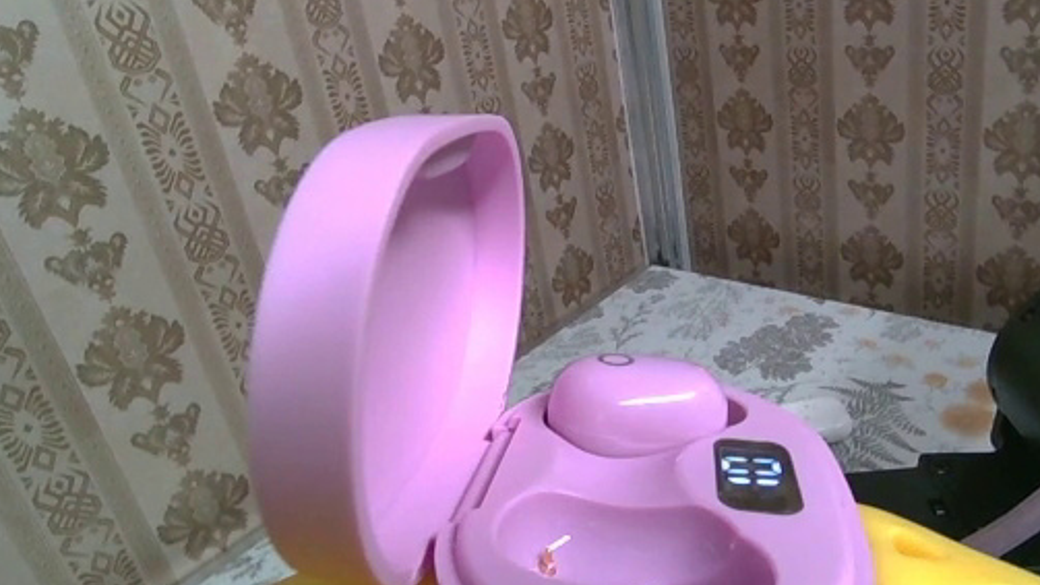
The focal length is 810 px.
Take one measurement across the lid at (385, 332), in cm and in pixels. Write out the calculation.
Actual size ≈ 3.7 cm
Edges: (352, 580), (414, 117)
Apparent size = √((414 − 352)² + (580 − 117)²) = 467 px
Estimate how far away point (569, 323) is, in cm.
84.9
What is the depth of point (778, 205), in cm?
88.3
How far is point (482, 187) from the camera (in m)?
0.098
